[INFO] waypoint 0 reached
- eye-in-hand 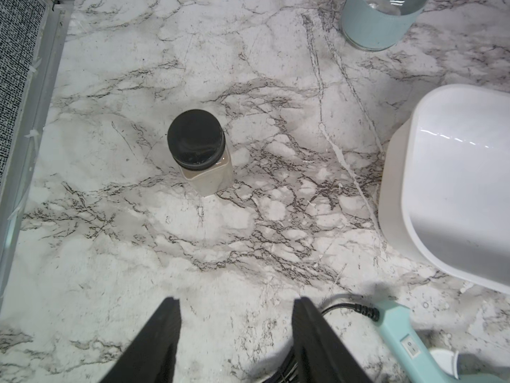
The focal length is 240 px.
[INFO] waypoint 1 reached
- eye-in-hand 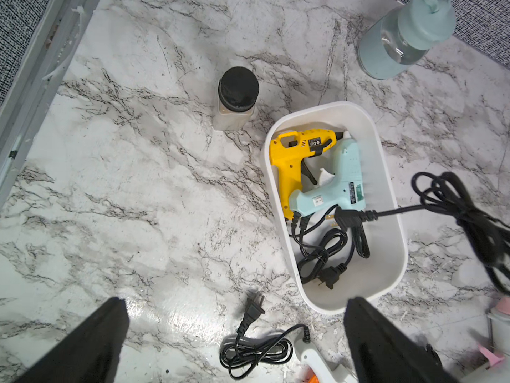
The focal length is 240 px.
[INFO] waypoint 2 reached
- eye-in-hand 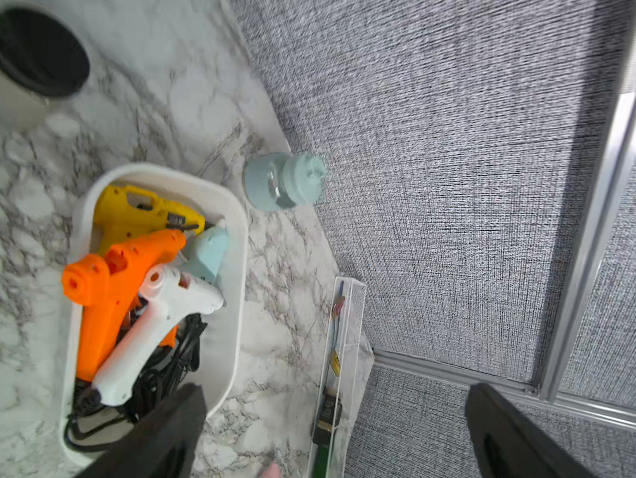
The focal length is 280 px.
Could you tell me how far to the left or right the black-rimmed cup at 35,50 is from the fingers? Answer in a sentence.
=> Laterally, the black-rimmed cup at 35,50 lies away from the gripper tips by 169mm to the left.
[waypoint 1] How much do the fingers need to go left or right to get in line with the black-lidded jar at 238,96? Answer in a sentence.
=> The lateral offset of the black-lidded jar at 238,96 from the gripper fingertips is 6mm to the right.
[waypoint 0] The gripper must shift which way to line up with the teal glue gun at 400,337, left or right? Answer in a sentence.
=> Relative to my fingers, the teal glue gun at 400,337 is on my right.
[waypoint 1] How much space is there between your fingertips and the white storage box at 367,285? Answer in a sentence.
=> The separation between the fingertips and the white storage box at 367,285 measures 324mm.
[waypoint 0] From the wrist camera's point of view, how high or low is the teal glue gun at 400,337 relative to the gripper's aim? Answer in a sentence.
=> Viewed through the wrist-mounted camera, the teal glue gun at 400,337 is displaced vertically from the gripper's boresight by 131mm down.
